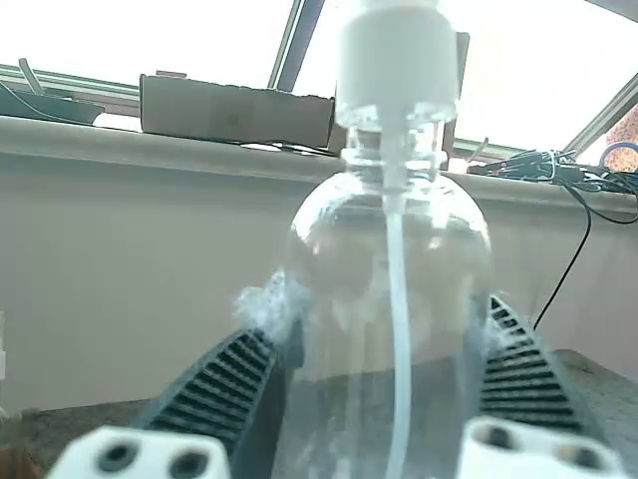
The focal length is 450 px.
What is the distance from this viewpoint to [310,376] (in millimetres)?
112

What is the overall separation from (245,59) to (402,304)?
2.613 ft

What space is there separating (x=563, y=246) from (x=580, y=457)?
0.717 m

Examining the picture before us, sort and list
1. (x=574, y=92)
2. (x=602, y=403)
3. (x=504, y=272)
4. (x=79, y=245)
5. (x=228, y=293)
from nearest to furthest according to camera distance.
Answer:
1. (x=79, y=245)
2. (x=228, y=293)
3. (x=602, y=403)
4. (x=504, y=272)
5. (x=574, y=92)

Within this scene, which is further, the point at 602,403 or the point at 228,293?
the point at 602,403

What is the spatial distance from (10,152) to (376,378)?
380 millimetres

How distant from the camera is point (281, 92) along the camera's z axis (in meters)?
0.435

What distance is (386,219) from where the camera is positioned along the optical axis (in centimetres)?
10.4

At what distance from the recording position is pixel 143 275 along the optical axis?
0.447m

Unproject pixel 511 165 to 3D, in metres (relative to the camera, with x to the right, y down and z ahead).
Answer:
(0.306, -0.119, 0.714)

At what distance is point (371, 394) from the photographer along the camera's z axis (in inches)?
4.17

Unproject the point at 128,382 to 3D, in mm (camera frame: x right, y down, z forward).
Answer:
(-193, 144, 457)

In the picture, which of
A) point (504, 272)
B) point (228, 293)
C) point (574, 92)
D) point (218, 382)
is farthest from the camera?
point (574, 92)

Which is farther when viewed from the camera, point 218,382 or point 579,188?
point 579,188

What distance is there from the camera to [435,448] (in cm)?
10.5

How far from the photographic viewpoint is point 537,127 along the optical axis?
3.600ft

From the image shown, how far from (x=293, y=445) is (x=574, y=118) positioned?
1.220 m

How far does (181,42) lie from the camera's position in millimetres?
752

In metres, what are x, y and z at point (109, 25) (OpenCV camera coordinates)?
(-0.326, -0.334, 0.701)

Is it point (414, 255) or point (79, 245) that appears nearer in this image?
point (414, 255)

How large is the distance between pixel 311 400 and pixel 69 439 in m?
0.375

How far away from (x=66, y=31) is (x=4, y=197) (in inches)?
16.68

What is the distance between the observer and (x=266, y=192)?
0.483 m
